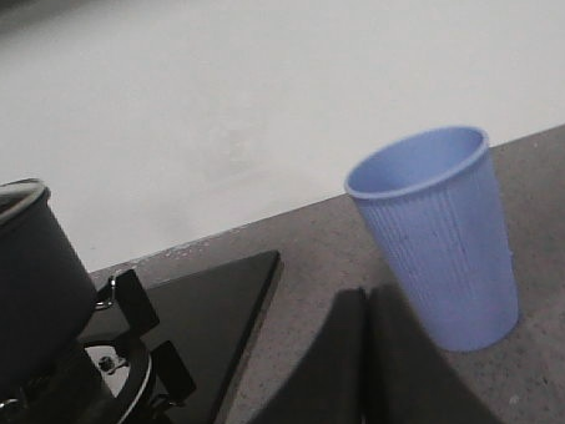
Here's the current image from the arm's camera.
How wide should I open the fingers to get around the pale blue ribbed cup seen at (x=425, y=192)? 6.5 centimeters
Tell me how far it is between the pot seen at (x=33, y=288) and the pale blue ribbed cup seen at (x=425, y=192). Roughly 23.1 centimeters in a straight line.
Estimate the physical length of the pale blue ribbed cup seen at (x=425, y=192) from the picture. It's about 12.2 centimeters long.
